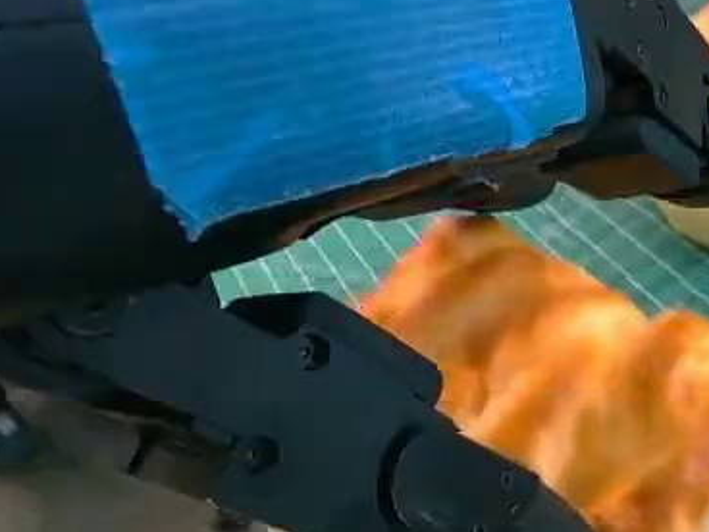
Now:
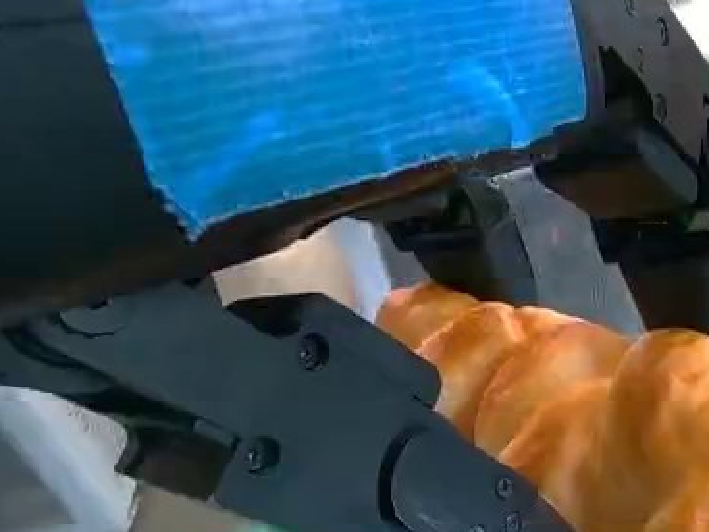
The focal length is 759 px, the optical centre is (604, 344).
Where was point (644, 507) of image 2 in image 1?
moved
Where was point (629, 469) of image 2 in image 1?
moved
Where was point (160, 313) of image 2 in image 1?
on the gripper
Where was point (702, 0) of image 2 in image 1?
out of view
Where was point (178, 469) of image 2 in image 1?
on the gripper
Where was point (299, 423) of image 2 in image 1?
on the gripper
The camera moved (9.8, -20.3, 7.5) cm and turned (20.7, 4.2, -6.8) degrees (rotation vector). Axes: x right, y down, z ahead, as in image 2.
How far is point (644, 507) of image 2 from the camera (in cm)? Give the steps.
In image 1: it moved, so can't triangulate
Estimated depth ≈ 11.9 cm
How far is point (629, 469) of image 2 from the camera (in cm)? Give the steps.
In image 1: it moved, so can't triangulate
Estimated depth ≈ 12.0 cm
